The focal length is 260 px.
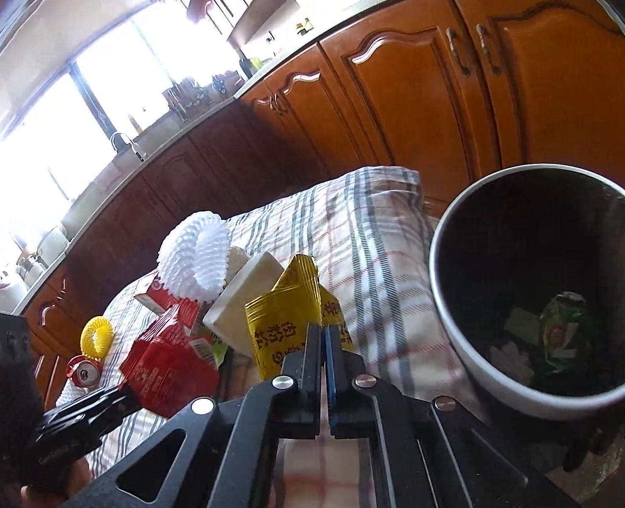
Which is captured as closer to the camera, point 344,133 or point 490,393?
point 490,393

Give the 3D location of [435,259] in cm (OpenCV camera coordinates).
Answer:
(8.0, 0.3, 15.5)

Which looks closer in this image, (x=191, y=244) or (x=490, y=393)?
(x=490, y=393)

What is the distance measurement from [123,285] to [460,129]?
1.823 meters

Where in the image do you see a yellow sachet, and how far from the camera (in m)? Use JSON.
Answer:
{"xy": [280, 324], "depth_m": 0.129}

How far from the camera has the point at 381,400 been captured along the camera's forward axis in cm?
6.5

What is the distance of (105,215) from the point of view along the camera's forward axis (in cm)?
114.9

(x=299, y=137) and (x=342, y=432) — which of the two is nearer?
(x=342, y=432)

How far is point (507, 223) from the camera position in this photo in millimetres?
189

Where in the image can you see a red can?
[84, 372]

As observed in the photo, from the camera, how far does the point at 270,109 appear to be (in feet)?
3.715

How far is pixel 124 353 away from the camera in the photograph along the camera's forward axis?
0.336 m

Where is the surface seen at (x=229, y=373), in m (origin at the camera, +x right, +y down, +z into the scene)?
(-0.074, 0.104, 0.203)

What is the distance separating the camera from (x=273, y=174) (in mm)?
1600

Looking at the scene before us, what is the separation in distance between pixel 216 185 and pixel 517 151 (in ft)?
4.847

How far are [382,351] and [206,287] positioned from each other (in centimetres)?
15.3

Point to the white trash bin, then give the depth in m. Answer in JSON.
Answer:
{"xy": [448, 311], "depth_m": 0.127}

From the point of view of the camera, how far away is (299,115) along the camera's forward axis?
1003 millimetres

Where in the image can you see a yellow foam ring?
(97, 337)

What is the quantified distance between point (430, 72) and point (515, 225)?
1.573 ft

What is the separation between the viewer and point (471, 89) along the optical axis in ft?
1.314
